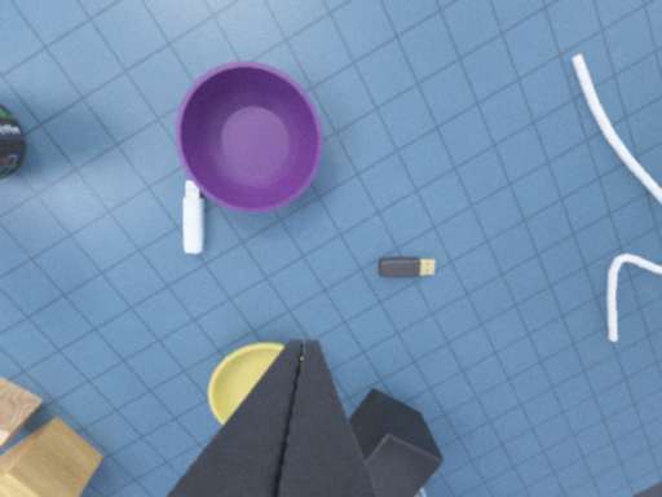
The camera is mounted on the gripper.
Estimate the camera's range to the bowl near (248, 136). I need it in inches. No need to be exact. ~9 in
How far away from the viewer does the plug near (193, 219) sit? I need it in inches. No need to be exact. ~10 in
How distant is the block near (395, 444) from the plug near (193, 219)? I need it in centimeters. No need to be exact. ~22 cm
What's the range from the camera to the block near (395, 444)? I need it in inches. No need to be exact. ~10 in
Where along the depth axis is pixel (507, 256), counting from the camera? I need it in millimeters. ~288 mm
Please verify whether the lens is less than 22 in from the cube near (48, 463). Yes
